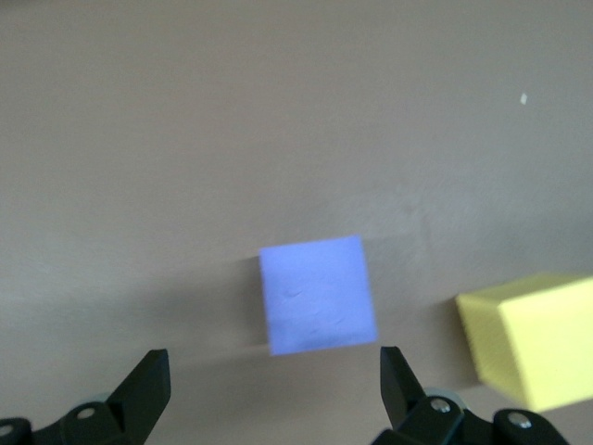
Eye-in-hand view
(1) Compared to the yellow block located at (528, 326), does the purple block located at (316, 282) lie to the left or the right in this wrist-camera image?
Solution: left
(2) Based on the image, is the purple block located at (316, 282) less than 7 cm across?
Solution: Yes.
